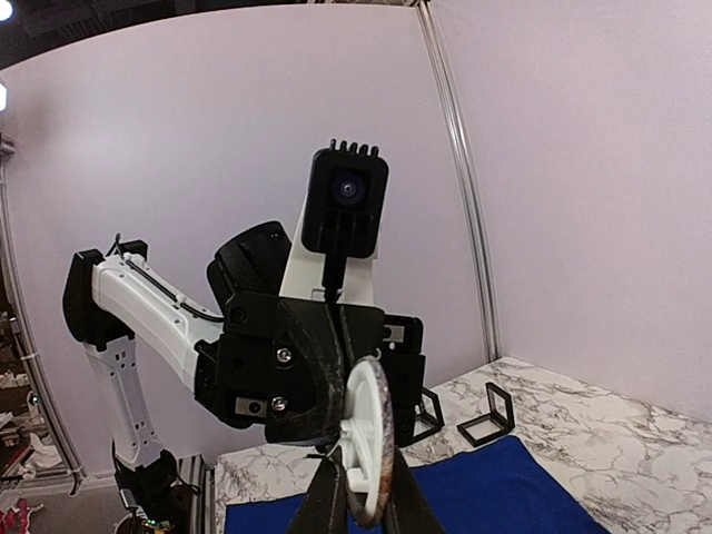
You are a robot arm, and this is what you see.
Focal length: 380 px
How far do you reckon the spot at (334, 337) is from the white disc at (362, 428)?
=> Best guess: 5.5 centimetres.
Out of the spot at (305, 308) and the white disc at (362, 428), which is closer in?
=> It's the white disc at (362, 428).
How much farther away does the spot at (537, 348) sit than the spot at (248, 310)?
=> 60.4 centimetres, approximately.
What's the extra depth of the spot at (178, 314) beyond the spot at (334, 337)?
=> Approximately 17.4 centimetres.
